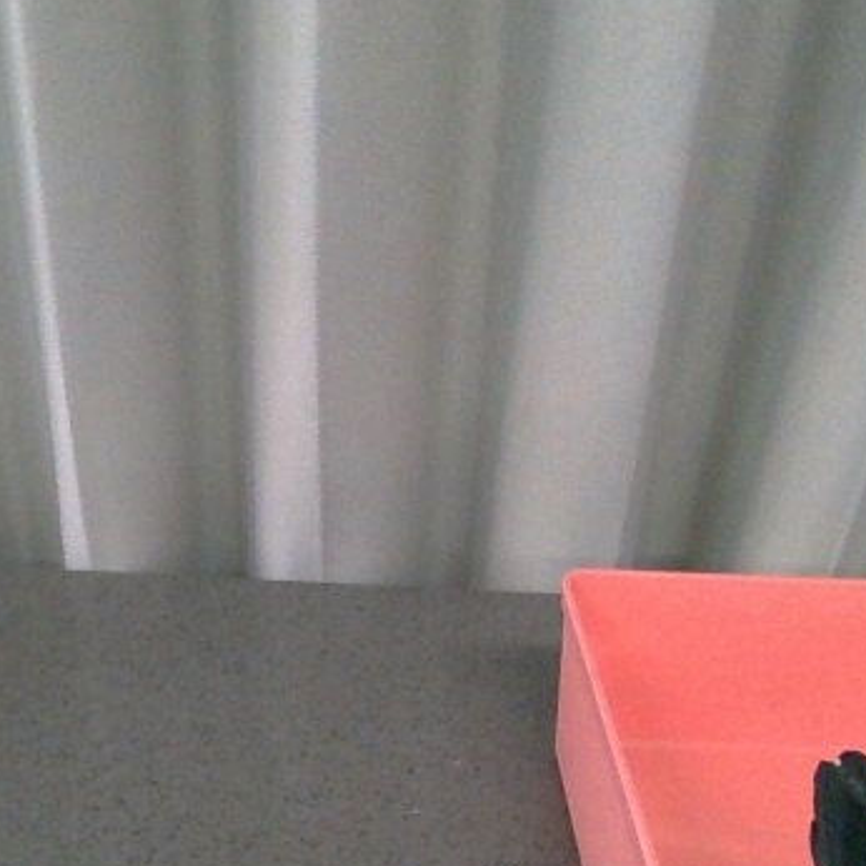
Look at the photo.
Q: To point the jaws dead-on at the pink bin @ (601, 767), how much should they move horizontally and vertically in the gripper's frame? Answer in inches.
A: 4.5 inches right, 8.3 inches down.
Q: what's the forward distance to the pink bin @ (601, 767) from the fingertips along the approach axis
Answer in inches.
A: 9.2 inches.
